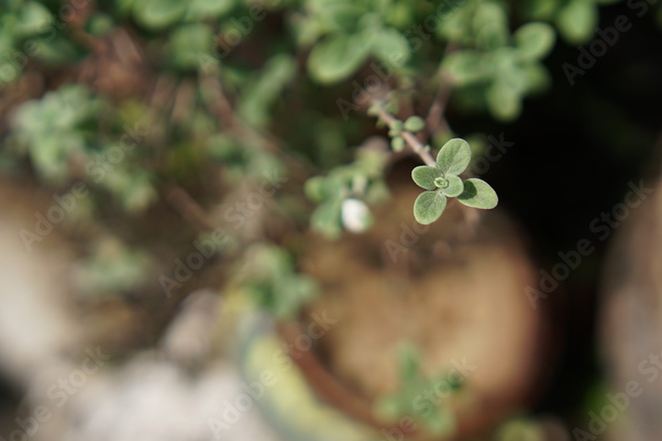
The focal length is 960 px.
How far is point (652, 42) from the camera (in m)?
0.481
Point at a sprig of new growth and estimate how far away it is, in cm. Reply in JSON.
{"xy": [439, 173], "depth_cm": 24.5}
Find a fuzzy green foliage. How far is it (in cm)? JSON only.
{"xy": [420, 395], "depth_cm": 33.9}
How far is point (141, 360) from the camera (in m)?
0.484
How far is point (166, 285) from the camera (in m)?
0.479
